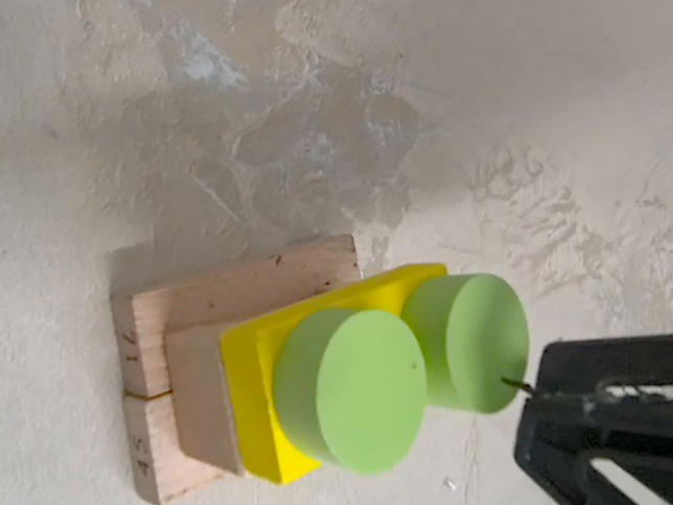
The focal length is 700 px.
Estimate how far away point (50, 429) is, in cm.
17.3
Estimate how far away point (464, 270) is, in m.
0.275
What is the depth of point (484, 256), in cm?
28.2
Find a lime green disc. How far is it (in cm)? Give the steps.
Location: (351, 362)
Edges: (274, 391), (425, 391)
Apparent size = 425 - 274 = 151 px
True size: about 3.2 cm
Distance from the camera = focal length * true size / apparent size = 700 * 3.2 / 151 = 14.8 cm
